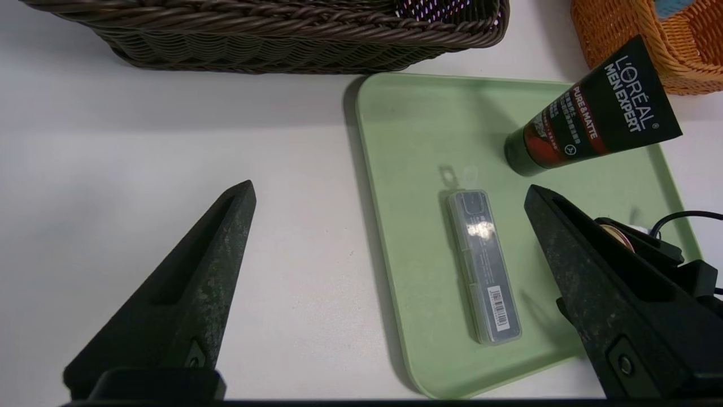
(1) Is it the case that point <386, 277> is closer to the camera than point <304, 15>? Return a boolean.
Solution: false
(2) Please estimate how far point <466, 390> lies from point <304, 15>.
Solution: around 11.0 inches
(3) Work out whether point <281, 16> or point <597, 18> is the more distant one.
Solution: point <597, 18>
